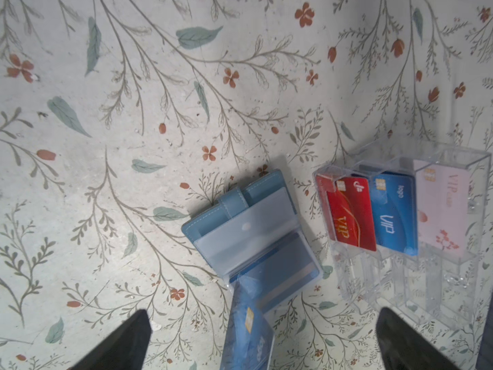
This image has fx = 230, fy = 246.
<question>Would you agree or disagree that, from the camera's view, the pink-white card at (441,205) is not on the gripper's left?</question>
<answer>agree</answer>
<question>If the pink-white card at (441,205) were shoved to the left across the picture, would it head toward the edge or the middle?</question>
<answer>the middle</answer>
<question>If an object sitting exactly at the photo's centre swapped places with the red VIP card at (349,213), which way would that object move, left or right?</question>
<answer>right</answer>
